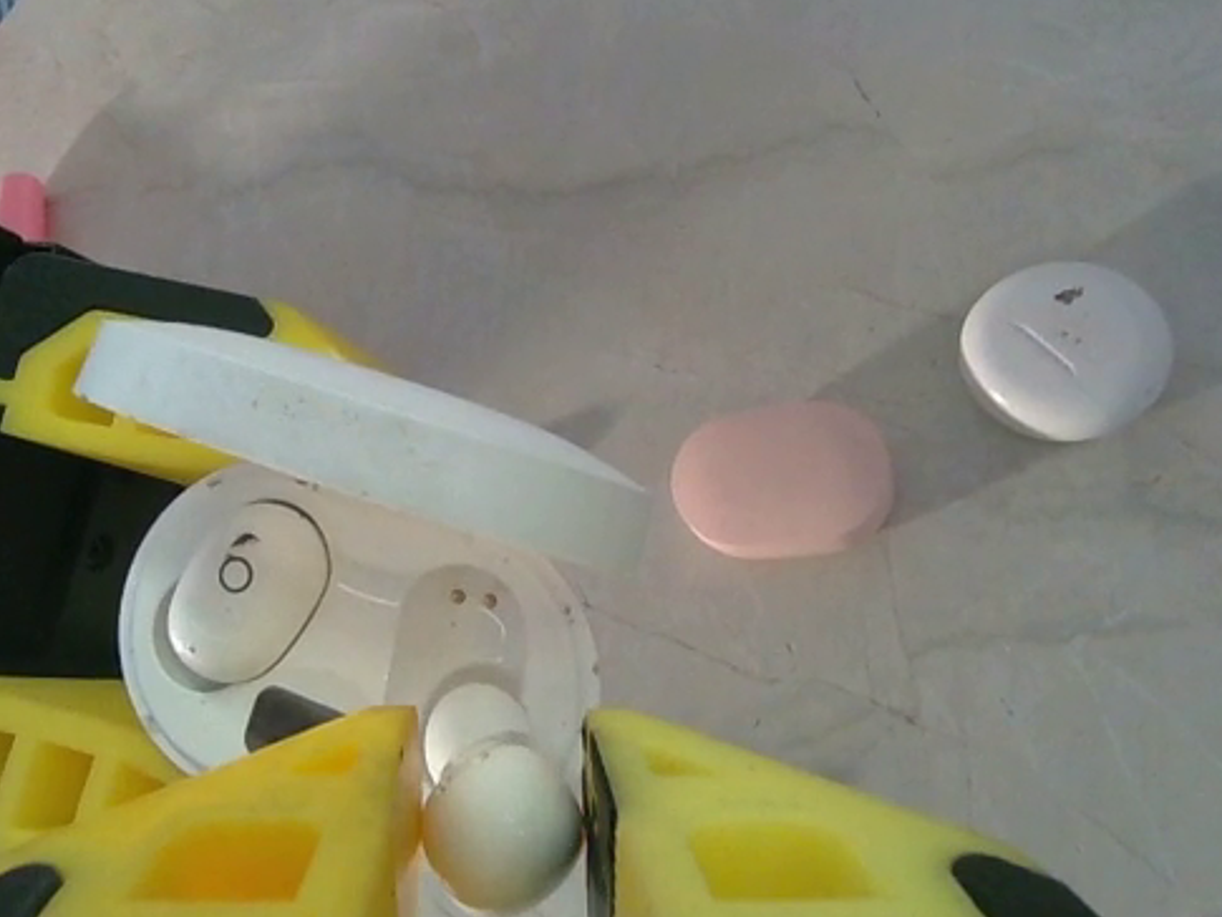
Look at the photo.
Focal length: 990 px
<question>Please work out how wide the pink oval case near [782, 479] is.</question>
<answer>Roughly 4.2 cm</answer>
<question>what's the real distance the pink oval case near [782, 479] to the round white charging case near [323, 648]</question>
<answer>Roughly 18.5 cm</answer>
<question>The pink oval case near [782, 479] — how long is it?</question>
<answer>Roughly 6.0 cm</answer>
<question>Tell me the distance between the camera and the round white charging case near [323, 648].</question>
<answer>Roughly 11.3 cm</answer>
